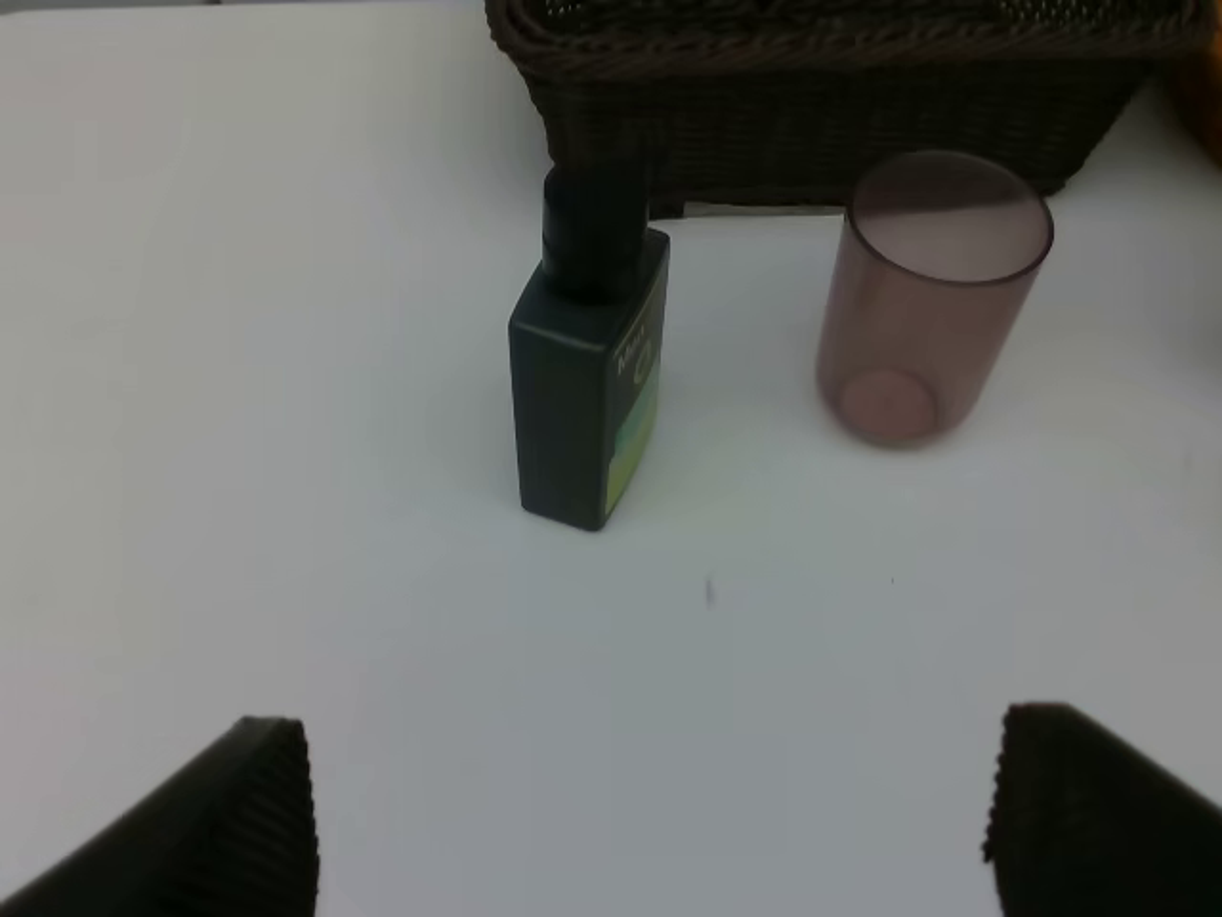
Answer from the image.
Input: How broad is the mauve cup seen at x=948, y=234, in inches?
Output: approximately 2.5 inches
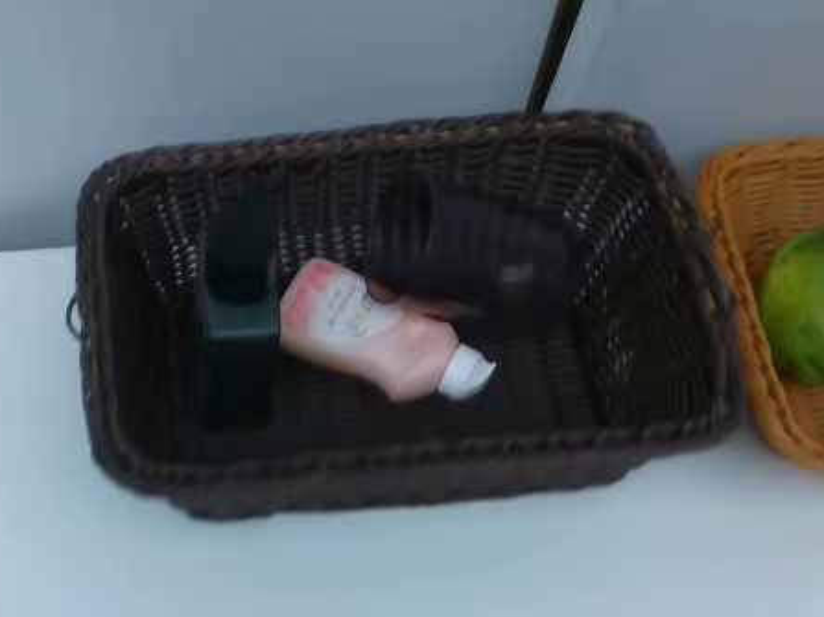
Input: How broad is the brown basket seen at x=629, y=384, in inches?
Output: approximately 7.4 inches
